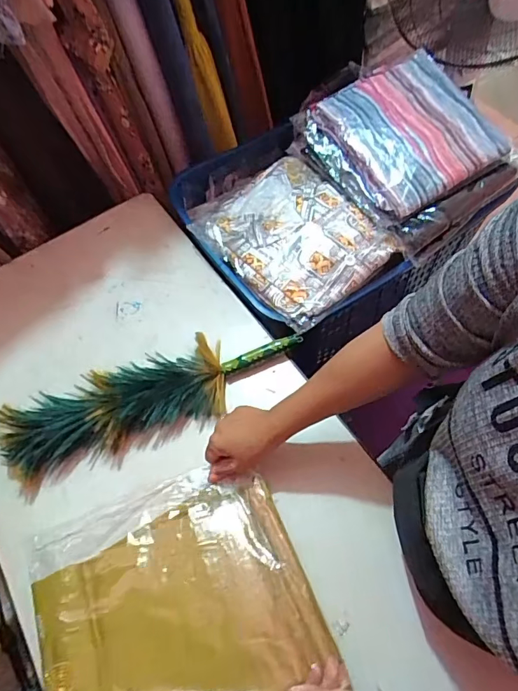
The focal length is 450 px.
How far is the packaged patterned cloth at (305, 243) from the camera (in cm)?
75.4
